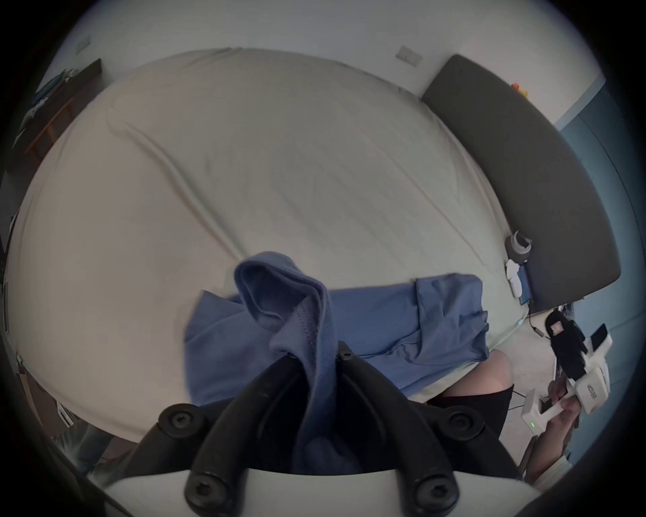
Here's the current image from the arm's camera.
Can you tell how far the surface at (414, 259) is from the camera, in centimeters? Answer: 29.0 cm
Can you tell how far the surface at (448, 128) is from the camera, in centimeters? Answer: 77.5 cm
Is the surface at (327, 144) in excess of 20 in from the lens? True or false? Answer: False
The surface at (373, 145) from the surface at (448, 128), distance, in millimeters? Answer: 877 mm
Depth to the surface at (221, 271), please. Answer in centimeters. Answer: 19.3 cm
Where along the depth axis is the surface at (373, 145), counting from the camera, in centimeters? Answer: 38.0 cm
